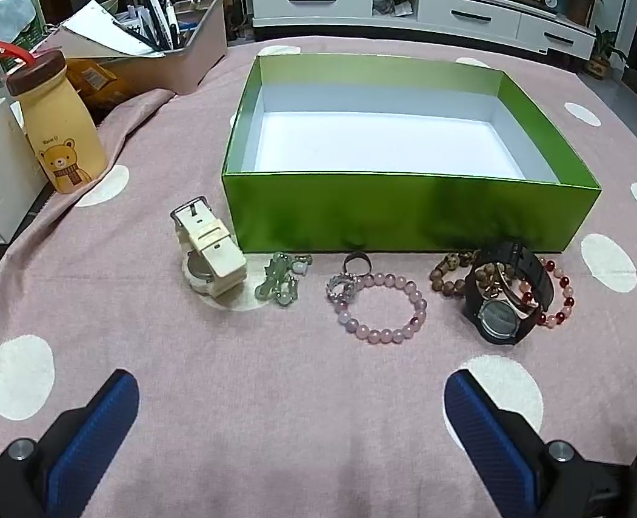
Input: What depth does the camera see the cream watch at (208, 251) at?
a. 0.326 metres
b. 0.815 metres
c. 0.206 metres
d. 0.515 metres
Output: c.
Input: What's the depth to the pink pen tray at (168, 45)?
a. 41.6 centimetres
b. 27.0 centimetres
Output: a.
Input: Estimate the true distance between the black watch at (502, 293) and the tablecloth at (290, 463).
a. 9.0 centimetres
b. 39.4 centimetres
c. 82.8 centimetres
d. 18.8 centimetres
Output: d.
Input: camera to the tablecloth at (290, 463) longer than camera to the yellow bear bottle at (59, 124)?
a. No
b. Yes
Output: a.
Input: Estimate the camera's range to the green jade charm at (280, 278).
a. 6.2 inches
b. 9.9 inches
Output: b.
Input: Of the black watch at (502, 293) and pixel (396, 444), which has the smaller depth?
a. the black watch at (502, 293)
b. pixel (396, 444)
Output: b.
